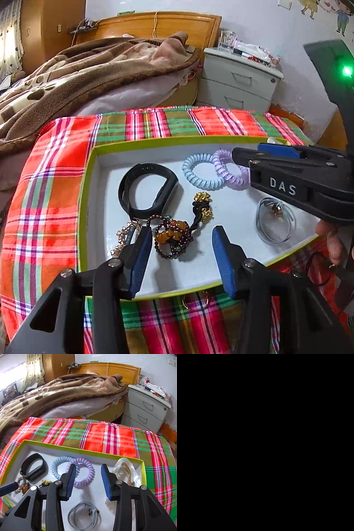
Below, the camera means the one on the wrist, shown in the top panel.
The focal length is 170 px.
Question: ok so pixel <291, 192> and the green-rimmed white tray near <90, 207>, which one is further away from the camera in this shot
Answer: the green-rimmed white tray near <90, 207>

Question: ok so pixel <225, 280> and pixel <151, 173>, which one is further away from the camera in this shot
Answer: pixel <151, 173>

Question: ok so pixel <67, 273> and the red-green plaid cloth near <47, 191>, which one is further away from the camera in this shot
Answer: the red-green plaid cloth near <47, 191>

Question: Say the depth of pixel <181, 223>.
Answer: 4.9 inches

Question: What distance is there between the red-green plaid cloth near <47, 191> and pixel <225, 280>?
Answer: 7.9 inches

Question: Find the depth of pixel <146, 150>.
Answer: 7.3 inches

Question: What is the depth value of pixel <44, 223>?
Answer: 5.2 inches

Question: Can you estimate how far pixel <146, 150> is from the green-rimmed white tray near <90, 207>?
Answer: 3.4 inches

